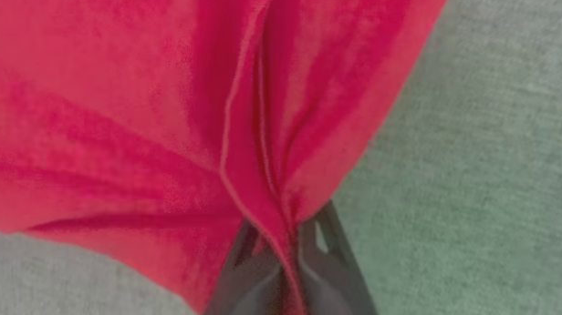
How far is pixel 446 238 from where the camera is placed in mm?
117

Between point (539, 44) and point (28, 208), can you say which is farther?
point (28, 208)

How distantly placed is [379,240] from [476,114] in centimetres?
4.1

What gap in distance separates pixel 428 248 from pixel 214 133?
0.062m

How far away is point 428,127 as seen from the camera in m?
0.113

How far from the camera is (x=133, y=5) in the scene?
11.3 cm

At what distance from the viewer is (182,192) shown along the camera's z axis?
0.121m

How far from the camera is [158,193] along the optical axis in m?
0.123

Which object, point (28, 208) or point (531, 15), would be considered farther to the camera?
point (28, 208)

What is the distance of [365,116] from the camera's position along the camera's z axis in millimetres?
106

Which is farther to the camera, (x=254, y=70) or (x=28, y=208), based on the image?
(x=28, y=208)

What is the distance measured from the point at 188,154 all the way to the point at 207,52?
1.06 inches

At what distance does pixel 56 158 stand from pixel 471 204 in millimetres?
113

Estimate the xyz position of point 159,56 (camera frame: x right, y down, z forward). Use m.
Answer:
(-0.031, -0.026, 0.113)

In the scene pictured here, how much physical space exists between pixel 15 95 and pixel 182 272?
0.069 metres

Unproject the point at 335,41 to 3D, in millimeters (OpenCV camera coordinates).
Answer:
(13, -28, 105)

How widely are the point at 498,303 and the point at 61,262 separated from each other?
0.127 m

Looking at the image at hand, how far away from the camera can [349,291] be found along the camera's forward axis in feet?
0.242

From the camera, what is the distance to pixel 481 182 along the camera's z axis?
0.113 metres

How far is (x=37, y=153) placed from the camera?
0.422 feet

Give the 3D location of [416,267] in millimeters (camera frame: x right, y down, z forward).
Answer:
(36, 29, 120)
